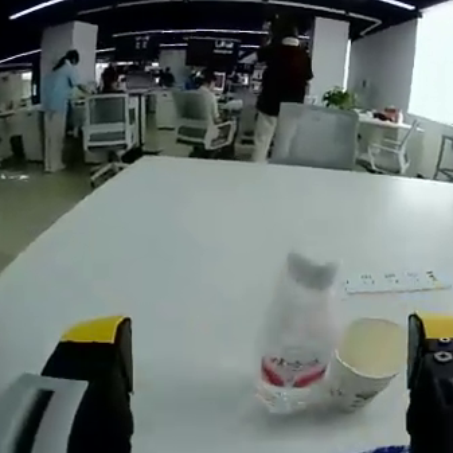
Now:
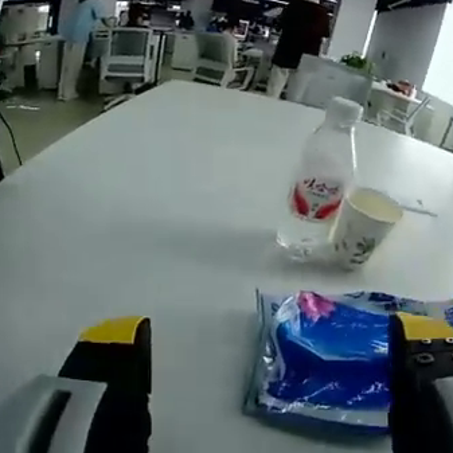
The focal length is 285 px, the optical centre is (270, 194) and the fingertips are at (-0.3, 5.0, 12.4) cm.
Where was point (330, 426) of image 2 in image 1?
out of view
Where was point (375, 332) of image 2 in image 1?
out of view
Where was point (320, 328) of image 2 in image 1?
out of view
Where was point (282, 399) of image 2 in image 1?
out of view
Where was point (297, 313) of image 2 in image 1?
out of view
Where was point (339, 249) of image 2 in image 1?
[335, 395]
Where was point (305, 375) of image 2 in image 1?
out of view
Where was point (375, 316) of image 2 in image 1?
out of view
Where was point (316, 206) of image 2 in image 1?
[293, 378]
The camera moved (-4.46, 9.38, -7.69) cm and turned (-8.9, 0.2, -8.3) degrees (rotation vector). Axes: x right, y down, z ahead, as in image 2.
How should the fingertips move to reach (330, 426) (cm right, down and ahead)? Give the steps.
In image 1: out of view, so can't triangulate
Estimated depth ~ 14.3 cm
Right of the camera ~ 4.1 cm
Down from the camera ~ 15.9 cm
From the fingertips = (right, down, depth) - fingertips = (4.1, 15.9, 14.3) - (-0.3, 5.0, 12.4) = (4.4, 10.9, 1.9) cm
Between the fingers? no
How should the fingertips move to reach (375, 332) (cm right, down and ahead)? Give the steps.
In image 1: out of view, so can't triangulate
Estimated depth ~ 20.6 cm
Right of the camera ~ 8.8 cm
Down from the camera ~ 11.5 cm
From the fingertips = (right, down, depth) - fingertips = (8.8, 11.5, 20.6) - (-0.3, 5.0, 12.4) = (9.1, 6.5, 8.2) cm
Between the fingers? no
